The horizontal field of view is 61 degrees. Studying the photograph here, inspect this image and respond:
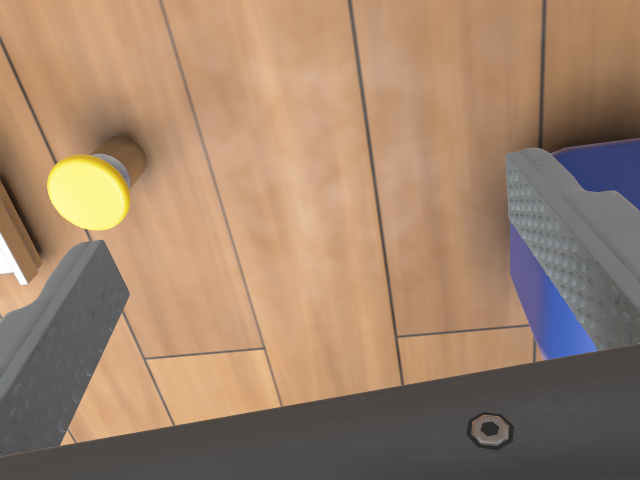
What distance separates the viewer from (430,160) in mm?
399

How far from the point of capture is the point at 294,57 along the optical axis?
368mm

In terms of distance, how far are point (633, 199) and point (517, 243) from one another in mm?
84

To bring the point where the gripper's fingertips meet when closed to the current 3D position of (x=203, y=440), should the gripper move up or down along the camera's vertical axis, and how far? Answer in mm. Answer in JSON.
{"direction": "down", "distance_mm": 27}

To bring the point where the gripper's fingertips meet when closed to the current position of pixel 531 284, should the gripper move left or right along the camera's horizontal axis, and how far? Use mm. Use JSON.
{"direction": "right", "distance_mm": 133}

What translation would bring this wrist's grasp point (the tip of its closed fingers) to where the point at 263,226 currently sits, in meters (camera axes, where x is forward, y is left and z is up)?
(0.285, 0.041, 0.007)

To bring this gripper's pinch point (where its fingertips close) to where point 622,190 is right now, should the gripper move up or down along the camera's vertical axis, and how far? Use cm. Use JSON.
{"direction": "up", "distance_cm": 2.3}

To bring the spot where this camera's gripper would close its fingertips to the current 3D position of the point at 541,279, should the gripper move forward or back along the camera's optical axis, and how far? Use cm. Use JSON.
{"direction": "forward", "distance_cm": 15.8}

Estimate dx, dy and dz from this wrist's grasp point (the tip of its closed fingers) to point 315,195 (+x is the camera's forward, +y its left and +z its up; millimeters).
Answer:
(268, -1, 31)

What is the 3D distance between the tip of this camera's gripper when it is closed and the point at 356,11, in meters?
0.246

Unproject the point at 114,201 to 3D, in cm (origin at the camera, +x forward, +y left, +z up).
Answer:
(35.9, 13.5, 2.5)

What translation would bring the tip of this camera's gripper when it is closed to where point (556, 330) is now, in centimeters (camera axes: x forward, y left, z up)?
(15.5, -13.7, -5.4)

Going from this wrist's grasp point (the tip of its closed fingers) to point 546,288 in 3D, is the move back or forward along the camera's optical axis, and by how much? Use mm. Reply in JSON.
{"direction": "forward", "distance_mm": 155}

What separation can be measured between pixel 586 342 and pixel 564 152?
12.8cm

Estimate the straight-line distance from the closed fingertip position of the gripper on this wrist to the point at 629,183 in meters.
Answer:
0.231

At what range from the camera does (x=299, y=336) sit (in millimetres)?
495

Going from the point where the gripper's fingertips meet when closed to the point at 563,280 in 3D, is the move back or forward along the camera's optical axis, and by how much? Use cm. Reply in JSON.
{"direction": "back", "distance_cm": 3.7}

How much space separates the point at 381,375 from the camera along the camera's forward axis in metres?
0.513

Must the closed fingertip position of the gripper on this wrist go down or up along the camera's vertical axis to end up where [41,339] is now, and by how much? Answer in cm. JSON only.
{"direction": "down", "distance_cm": 2.5}

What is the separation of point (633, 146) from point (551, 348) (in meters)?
0.136
